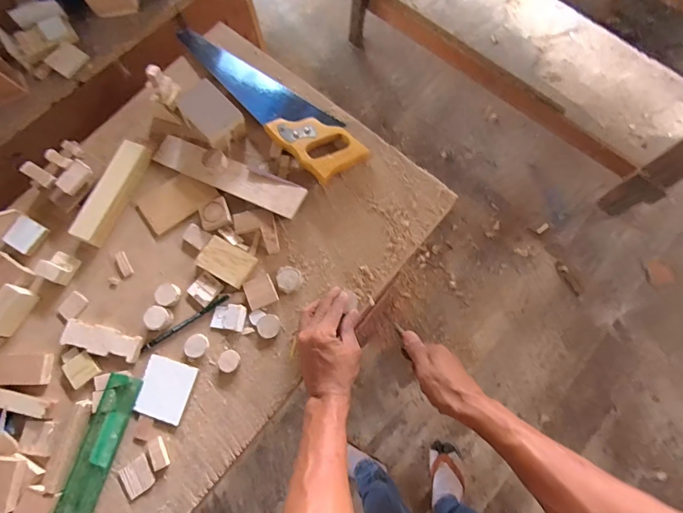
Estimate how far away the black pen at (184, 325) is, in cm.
55.6
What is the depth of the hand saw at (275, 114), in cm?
64.2
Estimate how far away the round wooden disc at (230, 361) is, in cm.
53.8
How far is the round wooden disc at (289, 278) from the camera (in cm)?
57.0
